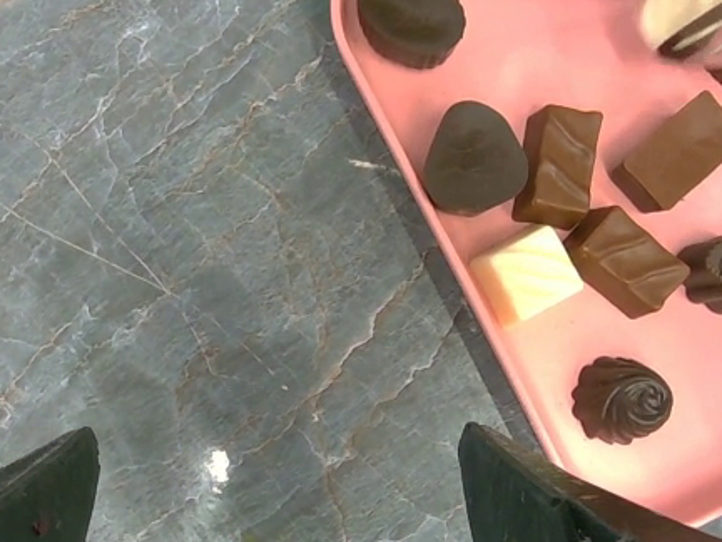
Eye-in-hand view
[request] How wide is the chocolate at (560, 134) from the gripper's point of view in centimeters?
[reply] 2.0
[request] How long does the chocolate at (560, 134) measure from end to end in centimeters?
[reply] 3.6
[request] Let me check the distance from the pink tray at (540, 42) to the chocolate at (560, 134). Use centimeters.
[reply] 3.9
